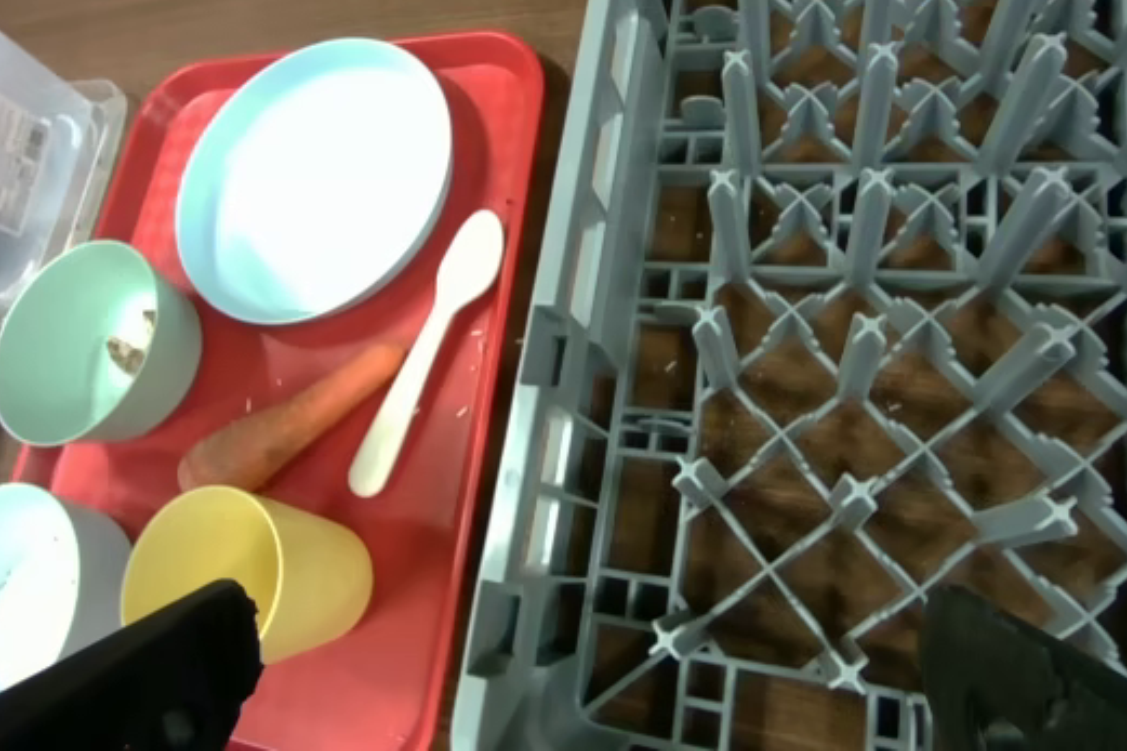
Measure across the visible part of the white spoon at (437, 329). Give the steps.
Physical span: about 15.8 cm
Edges: (356, 494), (494, 217)
Span in pixels = sqrt((494 - 356)^2 + (494 - 217)^2) = 309 px
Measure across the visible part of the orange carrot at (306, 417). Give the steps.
Physical span: about 12.3 cm
Edges: (185, 491), (400, 361)
Span in pixels = sqrt((400 - 185)^2 + (491 - 361)^2) = 251 px
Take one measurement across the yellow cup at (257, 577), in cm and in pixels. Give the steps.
Physical span: about 9.9 cm
Edges: (136, 543), (365, 609)
Span in pixels = sqrt((365 - 136)^2 + (609 - 543)^2) = 238 px
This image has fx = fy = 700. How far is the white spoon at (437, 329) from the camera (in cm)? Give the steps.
Depth = focal length * physical span / span in pixels = 700 * 15.8 / 309 = 35.8 cm
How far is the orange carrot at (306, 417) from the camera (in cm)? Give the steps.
Depth = focal length * physical span / span in pixels = 700 * 12.3 / 251 = 34.3 cm
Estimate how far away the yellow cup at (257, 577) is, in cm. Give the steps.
Depth = focal length * physical span / span in pixels = 700 * 9.9 / 238 = 29.1 cm
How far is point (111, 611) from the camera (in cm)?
34.7
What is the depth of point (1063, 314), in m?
0.269
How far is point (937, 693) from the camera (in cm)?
9.1
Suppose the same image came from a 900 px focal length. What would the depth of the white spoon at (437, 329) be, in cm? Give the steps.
Depth = focal length * physical span / span in pixels = 900 * 15.8 / 309 = 46.0 cm
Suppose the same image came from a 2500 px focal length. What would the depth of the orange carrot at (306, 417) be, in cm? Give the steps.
Depth = focal length * physical span / span in pixels = 2500 * 12.3 / 251 = 122.5 cm
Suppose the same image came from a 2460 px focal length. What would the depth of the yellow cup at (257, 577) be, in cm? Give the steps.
Depth = focal length * physical span / span in pixels = 2460 * 9.9 / 238 = 102.3 cm
